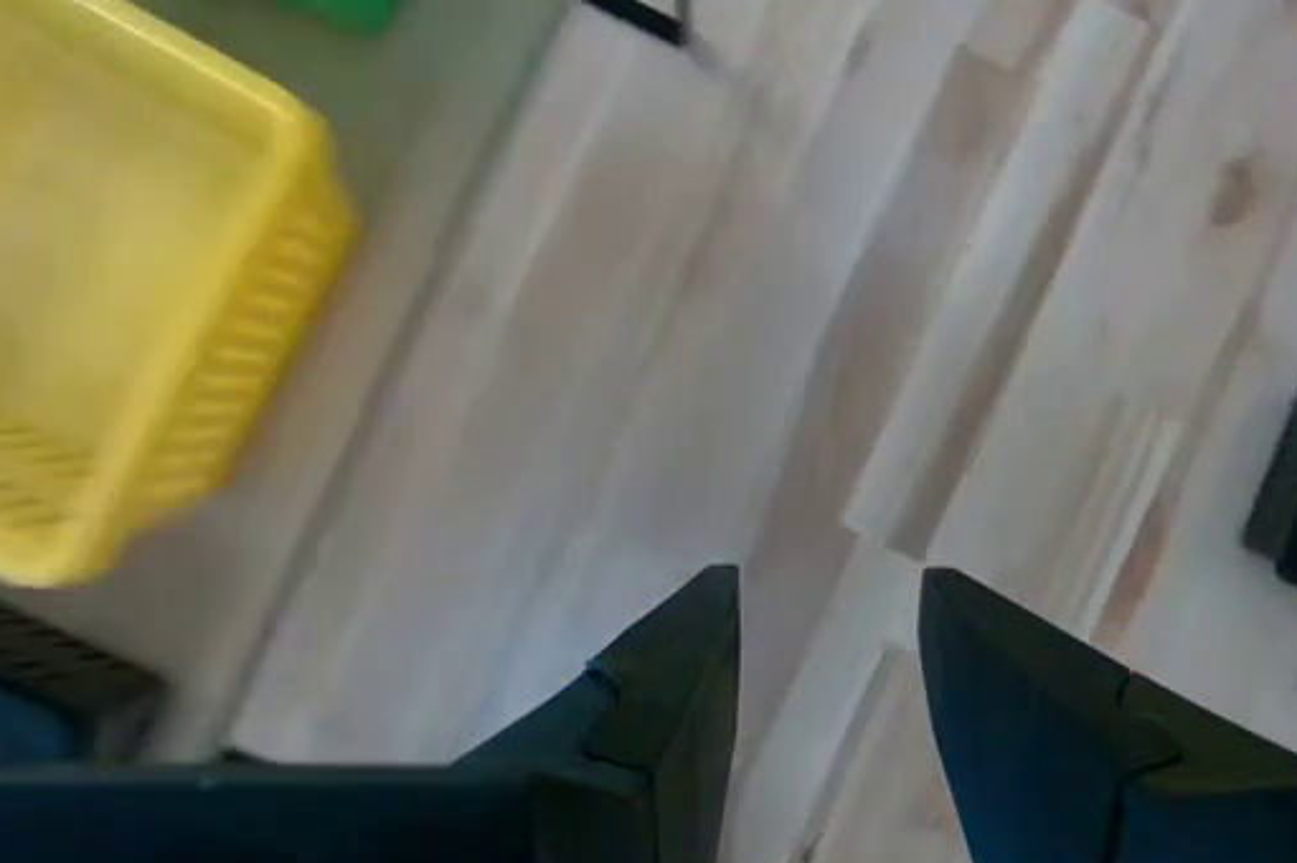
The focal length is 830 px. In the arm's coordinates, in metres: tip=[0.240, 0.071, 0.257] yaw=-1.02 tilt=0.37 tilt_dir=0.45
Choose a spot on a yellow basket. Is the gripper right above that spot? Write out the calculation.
Yellow basket: at (151, 211)
Spot straight below the gripper: (771, 519)
Error right in the picture ≈ -0.180 m
Error up in the picture ≈ 0.093 m
Picture right, in the arm's axes = (cos(yaw), sin(yaw)) = (cos(-1.02), sin(-1.02)) = (0.523, -0.852)
Picture up, in the arm's axes = (-sin(yaw), cos(yaw)) = (0.852, 0.523)
Move = error right × picture right + error up × picture up = -0.180 × (0.523, -0.852) + 0.093 × (0.852, 0.523) = (-0.015, 0.202) m
Target = tip + move = (0.240, 0.071) + (-0.015, 0.202) = (0.225, 0.273) m
Distance to move = √((-0.015)² + 0.202²) = 0.203 m
Lined up (within 0.02 m)? 0.203 ≥ 0.02, so no
